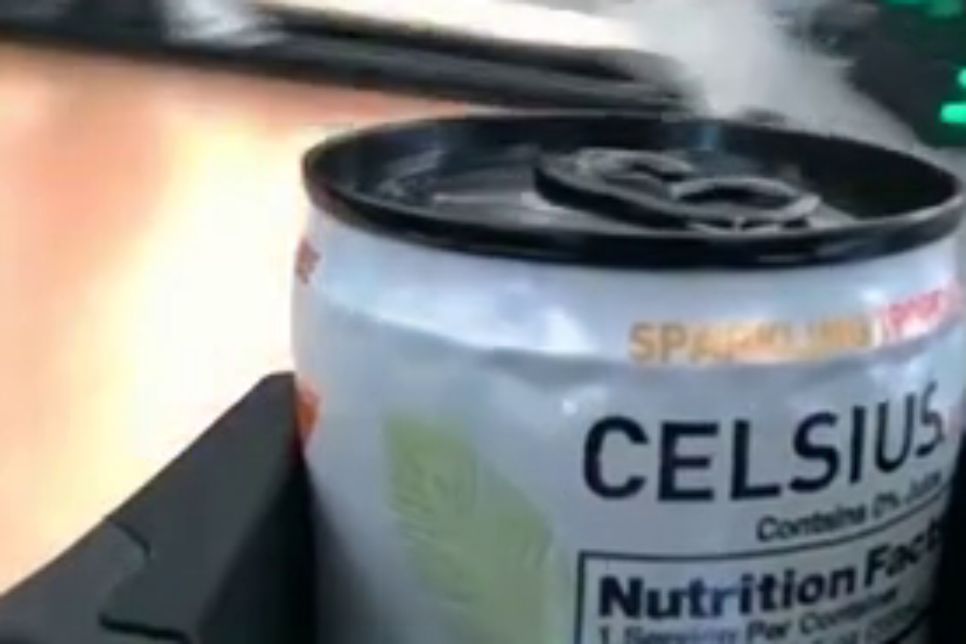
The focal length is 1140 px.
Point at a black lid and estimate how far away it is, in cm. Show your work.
Location: (589, 190)
Edges: (313, 192), (960, 192)
Size in the image = 960 - 313 = 647 px
Real size ≈ 5.2 cm
Distance from the camera = focal length * real size / size in the image = 1140 * 5.2 / 647 = 9.2 cm
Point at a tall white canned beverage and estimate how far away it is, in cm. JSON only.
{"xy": [628, 323], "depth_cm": 7.4}
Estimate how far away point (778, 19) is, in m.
4.057
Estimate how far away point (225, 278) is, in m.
0.502
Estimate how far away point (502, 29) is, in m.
0.827
